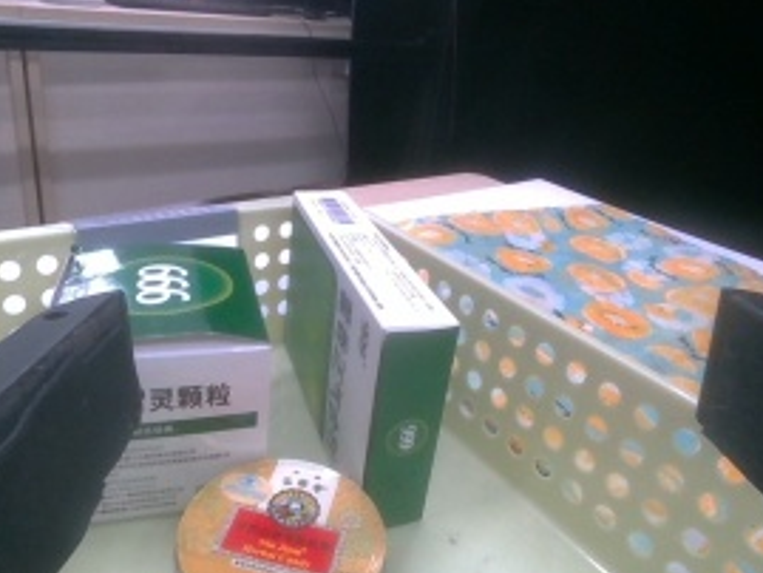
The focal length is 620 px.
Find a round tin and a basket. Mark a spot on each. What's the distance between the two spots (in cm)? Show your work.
Round tin: at (279, 526), depth ≈ 20.9 cm
Basket: at (568, 418), depth ≈ 24.1 cm
Gap in the image plane ≈ 11.3 cm
Depth gap = 24.1 - 20.9 = 3.2 cm
Total distance = sqrt(gap in the image plane^2 + depth gap^2) = sqrt(11.3^2 + 3.2^2) = 11.7 cm
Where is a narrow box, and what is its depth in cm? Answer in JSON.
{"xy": [372, 324], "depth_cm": 21.2}
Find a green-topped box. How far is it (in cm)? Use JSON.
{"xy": [205, 353], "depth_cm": 21.0}
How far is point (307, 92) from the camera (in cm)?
183.8
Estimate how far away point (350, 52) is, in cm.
139.5
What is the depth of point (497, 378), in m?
0.268
